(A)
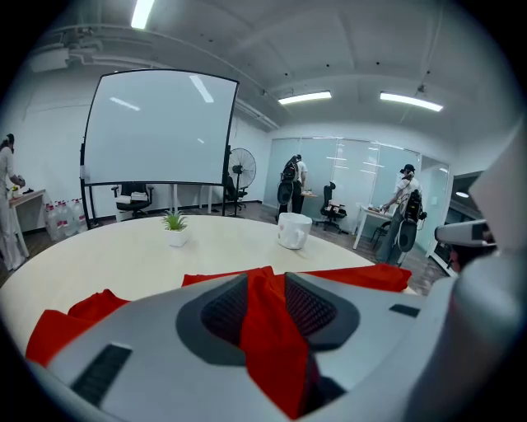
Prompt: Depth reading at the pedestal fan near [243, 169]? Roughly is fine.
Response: 2.4 meters

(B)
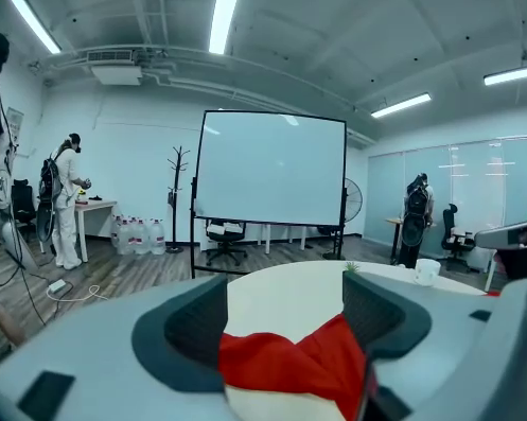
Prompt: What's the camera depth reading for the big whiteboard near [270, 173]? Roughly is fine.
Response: 1.2 meters

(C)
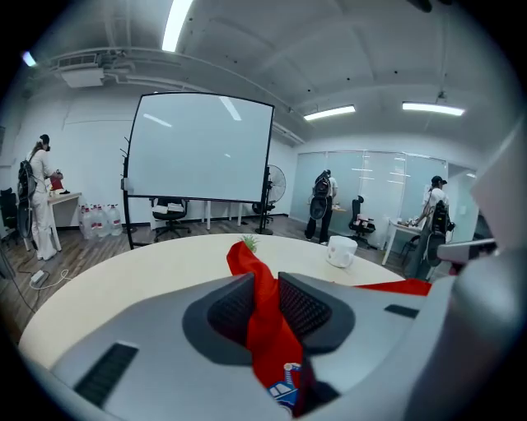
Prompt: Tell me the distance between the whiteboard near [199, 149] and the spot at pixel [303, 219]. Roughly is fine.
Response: 3.8 meters

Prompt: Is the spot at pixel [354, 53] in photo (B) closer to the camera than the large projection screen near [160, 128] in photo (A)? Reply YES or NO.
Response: NO

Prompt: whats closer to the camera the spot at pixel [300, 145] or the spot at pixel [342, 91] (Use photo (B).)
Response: the spot at pixel [300, 145]

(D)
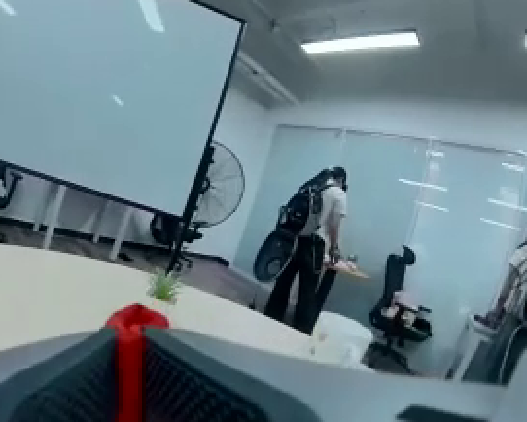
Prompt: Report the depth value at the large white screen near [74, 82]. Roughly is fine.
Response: 0.8 meters

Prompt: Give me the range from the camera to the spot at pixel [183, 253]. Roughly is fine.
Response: 4.1 meters

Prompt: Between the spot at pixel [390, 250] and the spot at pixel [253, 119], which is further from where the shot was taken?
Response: the spot at pixel [253, 119]

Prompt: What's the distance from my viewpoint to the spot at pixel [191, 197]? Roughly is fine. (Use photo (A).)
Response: 2.8 meters

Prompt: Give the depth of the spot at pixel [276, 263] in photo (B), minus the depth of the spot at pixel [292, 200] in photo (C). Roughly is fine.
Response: -2.0 meters

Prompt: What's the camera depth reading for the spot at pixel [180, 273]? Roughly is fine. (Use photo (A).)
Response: 0.2 meters

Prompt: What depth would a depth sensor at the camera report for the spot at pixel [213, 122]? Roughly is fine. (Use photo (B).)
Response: 1.2 meters

